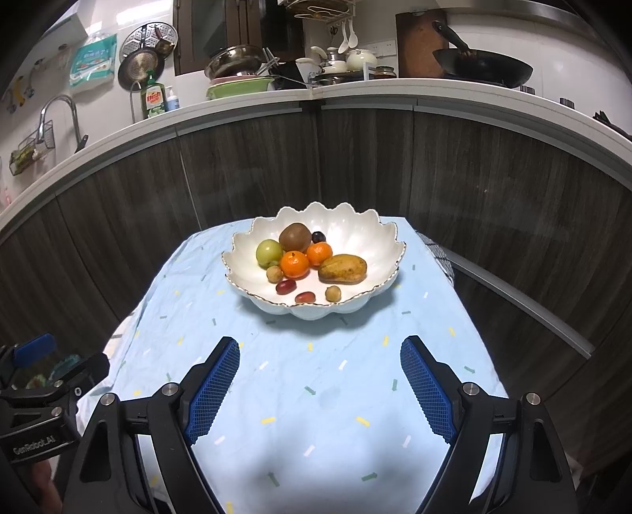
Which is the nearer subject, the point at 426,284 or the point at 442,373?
the point at 442,373

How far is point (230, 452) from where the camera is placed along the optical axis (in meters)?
0.185

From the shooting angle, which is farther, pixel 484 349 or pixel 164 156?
pixel 164 156

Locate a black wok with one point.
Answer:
[484, 69]

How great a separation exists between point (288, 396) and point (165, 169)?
612mm

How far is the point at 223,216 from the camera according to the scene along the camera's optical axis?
2.234ft

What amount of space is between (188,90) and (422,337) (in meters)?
1.227

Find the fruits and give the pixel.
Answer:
(294, 264)

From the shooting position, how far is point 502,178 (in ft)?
1.097

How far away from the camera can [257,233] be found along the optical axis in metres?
0.441

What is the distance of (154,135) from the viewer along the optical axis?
0.439 m

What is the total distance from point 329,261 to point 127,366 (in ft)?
1.179

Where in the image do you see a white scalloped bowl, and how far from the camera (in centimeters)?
(379, 237), 40.8 centimeters

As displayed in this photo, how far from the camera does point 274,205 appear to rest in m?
0.771

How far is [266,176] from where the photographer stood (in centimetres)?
70.3

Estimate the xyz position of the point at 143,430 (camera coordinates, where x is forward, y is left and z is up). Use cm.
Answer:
(5.4, 6.1, -5.5)

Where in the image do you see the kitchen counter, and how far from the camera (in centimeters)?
(237, 107), 52.0 centimeters

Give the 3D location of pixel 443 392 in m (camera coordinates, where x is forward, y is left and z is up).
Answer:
(0.067, -0.041, -0.040)

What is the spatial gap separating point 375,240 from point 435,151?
9.91 inches

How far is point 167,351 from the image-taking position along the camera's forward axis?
0.288m

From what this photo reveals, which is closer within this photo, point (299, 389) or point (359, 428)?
point (359, 428)
